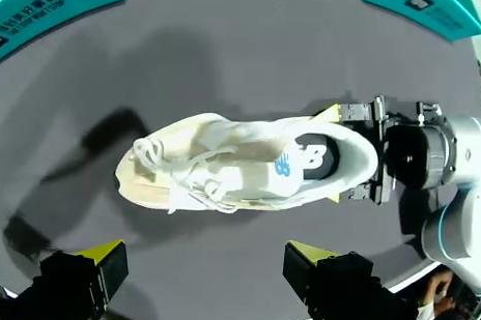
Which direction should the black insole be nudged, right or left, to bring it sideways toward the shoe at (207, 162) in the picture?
left
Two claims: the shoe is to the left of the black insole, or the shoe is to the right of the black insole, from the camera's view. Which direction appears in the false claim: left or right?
right
